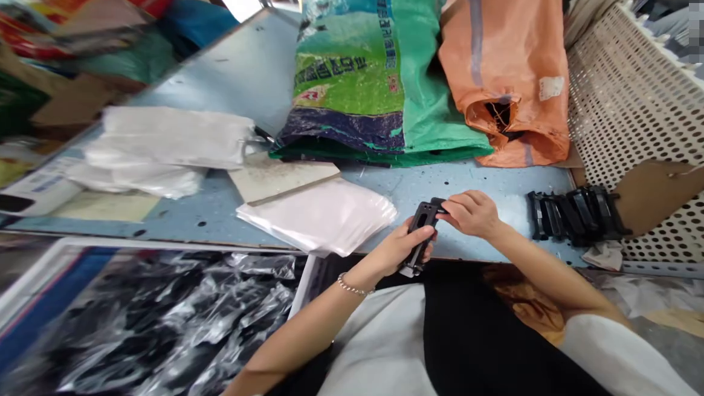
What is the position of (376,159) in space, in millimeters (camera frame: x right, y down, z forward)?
(61, -128, 499)

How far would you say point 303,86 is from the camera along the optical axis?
0.631m

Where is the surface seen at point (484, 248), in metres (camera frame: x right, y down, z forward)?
(0.288, 0.157, 0.364)

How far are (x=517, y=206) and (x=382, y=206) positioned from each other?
35.4 cm

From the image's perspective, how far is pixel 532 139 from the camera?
1.467ft

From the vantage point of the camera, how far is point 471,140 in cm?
39.9

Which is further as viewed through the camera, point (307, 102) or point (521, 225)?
point (307, 102)

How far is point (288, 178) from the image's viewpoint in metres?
0.508

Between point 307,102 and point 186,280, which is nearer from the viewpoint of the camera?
point 307,102

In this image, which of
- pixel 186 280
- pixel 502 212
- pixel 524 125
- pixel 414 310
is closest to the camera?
pixel 414 310

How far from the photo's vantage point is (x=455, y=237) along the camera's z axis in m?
0.395

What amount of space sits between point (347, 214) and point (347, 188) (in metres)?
0.080

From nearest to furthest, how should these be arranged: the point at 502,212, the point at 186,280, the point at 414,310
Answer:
the point at 414,310 < the point at 502,212 < the point at 186,280

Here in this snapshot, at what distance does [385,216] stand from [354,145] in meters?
0.206

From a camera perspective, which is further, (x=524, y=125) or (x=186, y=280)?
(x=186, y=280)

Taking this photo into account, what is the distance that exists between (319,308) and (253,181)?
14.30 inches

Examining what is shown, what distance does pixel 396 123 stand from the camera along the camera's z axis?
44.9 cm

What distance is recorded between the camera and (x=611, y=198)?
25.8cm

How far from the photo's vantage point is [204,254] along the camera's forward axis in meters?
0.898

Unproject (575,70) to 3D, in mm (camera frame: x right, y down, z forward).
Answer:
(717, -577, 406)

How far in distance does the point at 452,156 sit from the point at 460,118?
149 millimetres

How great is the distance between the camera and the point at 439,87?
474 mm

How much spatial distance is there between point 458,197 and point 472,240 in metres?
0.226
